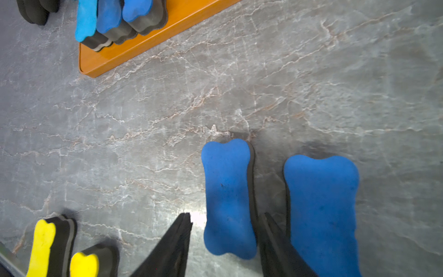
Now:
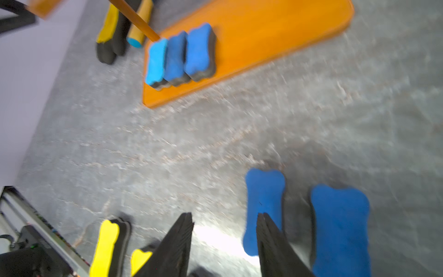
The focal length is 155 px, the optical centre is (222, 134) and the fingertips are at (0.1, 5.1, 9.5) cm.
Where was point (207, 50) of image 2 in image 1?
out of view
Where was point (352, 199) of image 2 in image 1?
[337, 172]
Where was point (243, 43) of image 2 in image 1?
out of view
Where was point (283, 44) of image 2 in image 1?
out of view
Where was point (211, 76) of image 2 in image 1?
[161, 26]
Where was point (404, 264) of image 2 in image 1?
[396, 245]
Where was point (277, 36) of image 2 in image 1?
out of view
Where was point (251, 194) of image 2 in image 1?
[209, 175]
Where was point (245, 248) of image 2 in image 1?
[206, 242]
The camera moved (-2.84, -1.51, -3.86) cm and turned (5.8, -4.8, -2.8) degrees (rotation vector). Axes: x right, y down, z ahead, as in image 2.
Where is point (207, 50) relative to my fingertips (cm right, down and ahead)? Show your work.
Match in image 1: out of view, so can't triangulate
Depth ≈ 19.8 cm
Right of the camera ≈ -2.0 cm
Down from the camera ≈ -10.0 cm
Offset = (right, down, depth) - fingertips = (-2.0, -10.0, 19.8) - (0.1, 5.1, 9.5) = (-2.1, -15.1, 10.3) cm
Would closing now pinch that exact spot? no
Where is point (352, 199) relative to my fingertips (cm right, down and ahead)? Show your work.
Match in image 1: (337, 172)
Lens distortion: small
Corrected for the turn = (337, 172) rotated by (-5.8, 4.8, 2.8) degrees = (360, 199)
Parallax in x = 360 - 352 = 8 px, too small to triangulate
Depth ≈ 11.6 cm
Right of the camera ≈ 9.7 cm
Down from the camera ≈ 4.5 cm
Offset = (right, down, depth) - fingertips = (9.7, 4.5, 11.6) - (0.1, 5.1, 9.5) = (9.6, -0.6, 2.1) cm
Would closing now pinch that exact spot? no
